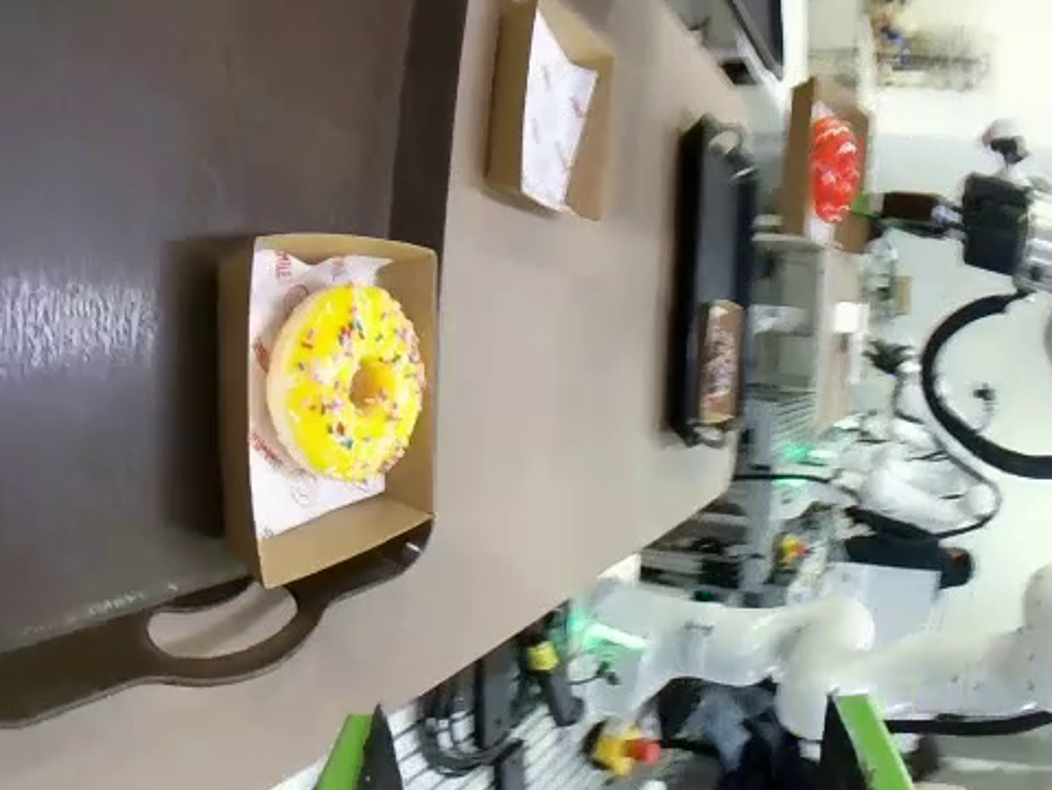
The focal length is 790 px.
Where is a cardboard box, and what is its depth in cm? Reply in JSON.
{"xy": [337, 537], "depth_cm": 36.7}
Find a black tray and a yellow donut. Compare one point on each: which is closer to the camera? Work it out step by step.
Black tray: at (162, 95), depth: about 25.0 cm
Yellow donut: at (342, 368), depth: about 33.1 cm
Depths: 25.0 < 33.1
Closer to the camera: black tray
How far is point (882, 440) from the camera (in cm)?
296.0
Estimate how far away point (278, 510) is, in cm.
34.5
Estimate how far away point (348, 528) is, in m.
0.377
